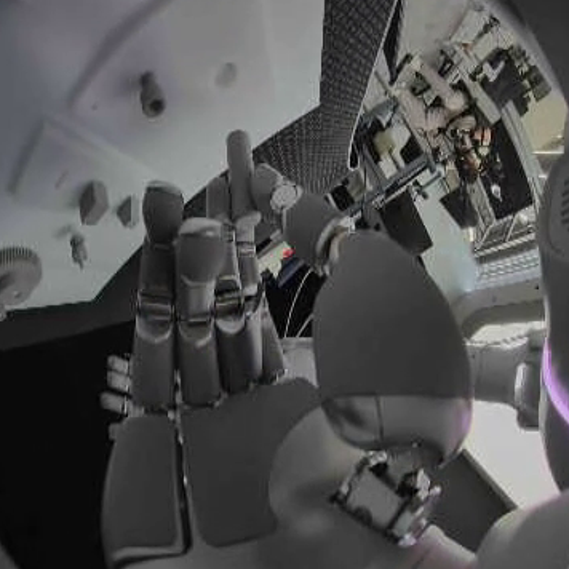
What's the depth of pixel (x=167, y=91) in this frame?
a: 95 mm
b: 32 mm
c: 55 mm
a
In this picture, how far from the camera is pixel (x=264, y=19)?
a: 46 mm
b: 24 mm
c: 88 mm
c
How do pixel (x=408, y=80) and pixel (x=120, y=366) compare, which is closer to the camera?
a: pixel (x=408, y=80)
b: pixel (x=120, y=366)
b
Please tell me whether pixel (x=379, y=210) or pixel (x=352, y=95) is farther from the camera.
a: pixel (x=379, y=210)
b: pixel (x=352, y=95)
a
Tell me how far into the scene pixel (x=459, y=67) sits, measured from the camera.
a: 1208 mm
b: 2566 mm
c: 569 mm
a
